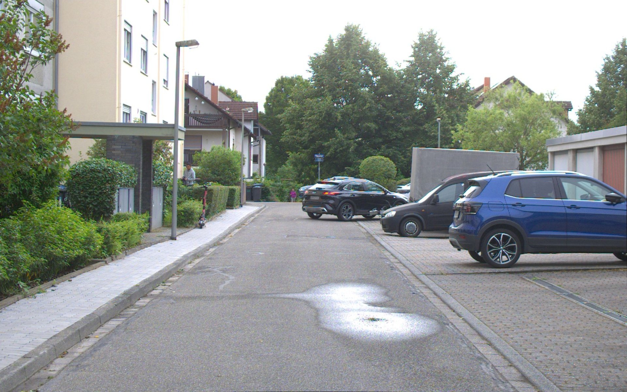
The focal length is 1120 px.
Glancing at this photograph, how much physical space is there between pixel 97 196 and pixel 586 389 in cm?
1569

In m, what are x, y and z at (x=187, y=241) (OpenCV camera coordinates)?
(-2.72, 1.09, 24.61)

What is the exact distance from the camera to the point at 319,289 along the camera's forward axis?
15064 millimetres

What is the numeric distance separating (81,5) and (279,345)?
27.4 metres

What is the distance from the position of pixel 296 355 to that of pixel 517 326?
10.0ft

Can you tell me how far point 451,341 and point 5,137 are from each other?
5536 millimetres

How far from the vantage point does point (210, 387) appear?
320 inches

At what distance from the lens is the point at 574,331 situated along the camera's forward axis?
11.3 meters

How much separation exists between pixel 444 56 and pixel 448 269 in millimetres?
54575

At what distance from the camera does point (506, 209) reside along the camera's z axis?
18333 millimetres

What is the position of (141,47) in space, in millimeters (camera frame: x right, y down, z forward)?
(-5879, -4956, 38621)

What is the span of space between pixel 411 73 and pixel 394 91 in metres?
2.01

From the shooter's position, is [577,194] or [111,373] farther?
[577,194]

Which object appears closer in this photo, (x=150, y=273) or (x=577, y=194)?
(x=150, y=273)

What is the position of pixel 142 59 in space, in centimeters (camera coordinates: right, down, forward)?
(-585, -457, 3883)

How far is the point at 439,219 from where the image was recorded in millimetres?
30247

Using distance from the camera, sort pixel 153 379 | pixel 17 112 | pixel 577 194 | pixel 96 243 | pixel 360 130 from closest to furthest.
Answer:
pixel 153 379 < pixel 17 112 < pixel 96 243 < pixel 577 194 < pixel 360 130

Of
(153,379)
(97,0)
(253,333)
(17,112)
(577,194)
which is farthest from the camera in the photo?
(97,0)

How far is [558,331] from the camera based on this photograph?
11.3 meters

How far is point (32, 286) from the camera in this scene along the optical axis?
12.6 meters

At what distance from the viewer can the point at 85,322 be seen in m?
11.0

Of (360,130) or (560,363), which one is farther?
(360,130)

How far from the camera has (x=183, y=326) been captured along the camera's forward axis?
11496 mm
